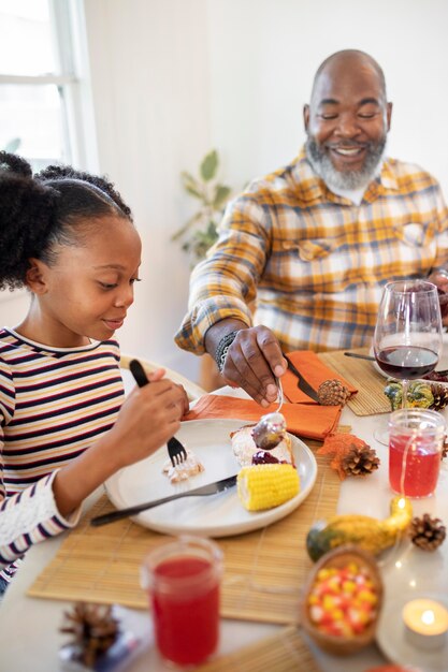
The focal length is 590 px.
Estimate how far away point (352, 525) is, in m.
0.789
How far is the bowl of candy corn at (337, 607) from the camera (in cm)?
66.9
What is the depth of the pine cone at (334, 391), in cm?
132.4
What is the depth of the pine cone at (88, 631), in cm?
65.3
